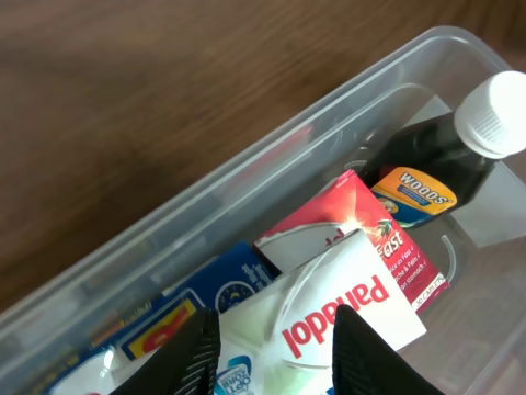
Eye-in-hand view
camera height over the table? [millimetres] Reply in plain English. The camera is 214 mm above the table.
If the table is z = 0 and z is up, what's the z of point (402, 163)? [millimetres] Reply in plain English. Relative to the table, the height of point (402, 163) is 63 mm.
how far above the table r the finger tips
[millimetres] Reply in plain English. The tool tip's height over the table is 113 mm.
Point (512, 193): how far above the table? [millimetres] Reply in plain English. Relative to the table, the height of point (512, 193) is 57 mm.
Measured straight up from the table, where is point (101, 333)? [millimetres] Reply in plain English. Point (101, 333) is 22 mm above the table.
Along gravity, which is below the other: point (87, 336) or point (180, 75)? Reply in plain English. The one that's lower is point (180, 75).
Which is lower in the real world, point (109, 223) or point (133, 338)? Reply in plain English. The one that's lower is point (109, 223).
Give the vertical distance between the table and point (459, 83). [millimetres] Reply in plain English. Point (459, 83) is 83 mm above the table.
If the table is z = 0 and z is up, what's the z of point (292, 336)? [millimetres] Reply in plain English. Point (292, 336) is 68 mm above the table.
